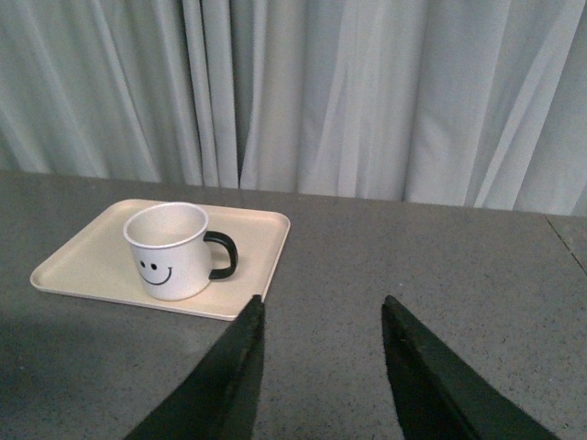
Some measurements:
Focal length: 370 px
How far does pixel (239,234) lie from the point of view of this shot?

56.6 centimetres

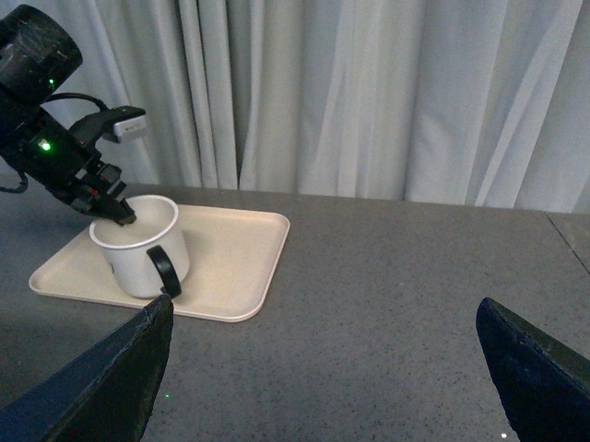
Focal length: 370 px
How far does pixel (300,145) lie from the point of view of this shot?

62.0 centimetres

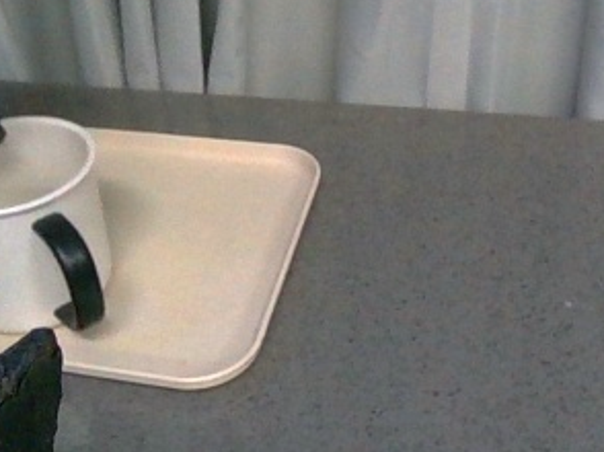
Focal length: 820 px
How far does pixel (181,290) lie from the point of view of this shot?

48.4 centimetres

